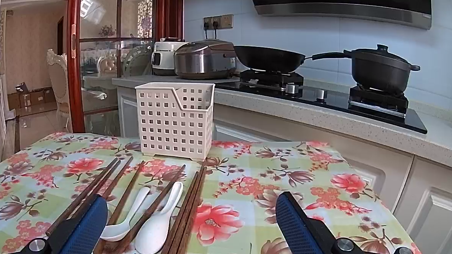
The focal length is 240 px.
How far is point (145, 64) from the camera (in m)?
1.76
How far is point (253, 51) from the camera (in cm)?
83.4
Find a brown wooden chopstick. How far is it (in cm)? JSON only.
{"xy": [90, 188], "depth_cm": 36.3}
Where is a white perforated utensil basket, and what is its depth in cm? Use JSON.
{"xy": [174, 112], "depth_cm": 45.1}
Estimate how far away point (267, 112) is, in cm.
63.0
